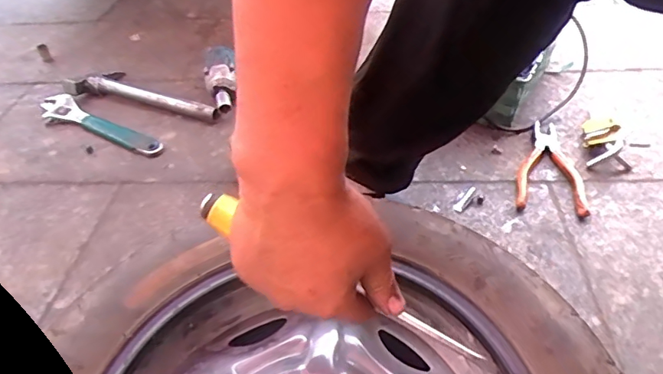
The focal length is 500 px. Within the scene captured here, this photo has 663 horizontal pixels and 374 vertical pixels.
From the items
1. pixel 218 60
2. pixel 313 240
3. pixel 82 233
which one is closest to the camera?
pixel 313 240

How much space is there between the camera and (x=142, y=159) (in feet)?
2.53

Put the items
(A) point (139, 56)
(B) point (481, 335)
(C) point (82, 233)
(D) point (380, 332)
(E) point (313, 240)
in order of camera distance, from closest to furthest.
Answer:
(E) point (313, 240) < (B) point (481, 335) < (D) point (380, 332) < (C) point (82, 233) < (A) point (139, 56)

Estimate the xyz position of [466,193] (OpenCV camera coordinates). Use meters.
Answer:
(0.179, 0.009, 0.659)

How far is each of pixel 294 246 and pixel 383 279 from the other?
0.275 ft

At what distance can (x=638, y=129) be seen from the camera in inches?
29.66

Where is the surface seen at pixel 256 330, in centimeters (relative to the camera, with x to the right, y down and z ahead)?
(-7.2, 13.7, 47.3)

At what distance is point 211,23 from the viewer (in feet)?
3.92

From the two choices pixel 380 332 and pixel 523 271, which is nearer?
pixel 523 271

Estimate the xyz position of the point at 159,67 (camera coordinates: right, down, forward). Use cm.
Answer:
(-34.7, -24.0, 99.9)

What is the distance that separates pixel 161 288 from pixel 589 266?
0.46 meters

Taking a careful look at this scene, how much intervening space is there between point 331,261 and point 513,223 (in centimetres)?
38.5

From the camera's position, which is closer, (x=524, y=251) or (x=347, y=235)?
(x=347, y=235)

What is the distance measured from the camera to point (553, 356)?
36.0 cm

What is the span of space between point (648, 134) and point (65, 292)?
2.709 ft

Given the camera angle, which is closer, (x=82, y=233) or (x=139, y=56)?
(x=82, y=233)

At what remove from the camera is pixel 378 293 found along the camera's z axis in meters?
0.36

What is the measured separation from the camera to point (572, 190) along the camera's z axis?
65.4 centimetres

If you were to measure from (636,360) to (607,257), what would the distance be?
0.431 ft

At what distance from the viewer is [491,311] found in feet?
1.29

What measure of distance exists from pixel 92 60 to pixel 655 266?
1076 mm

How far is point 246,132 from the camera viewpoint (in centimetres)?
28.1

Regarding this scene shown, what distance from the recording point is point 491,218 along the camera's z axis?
2.071 feet
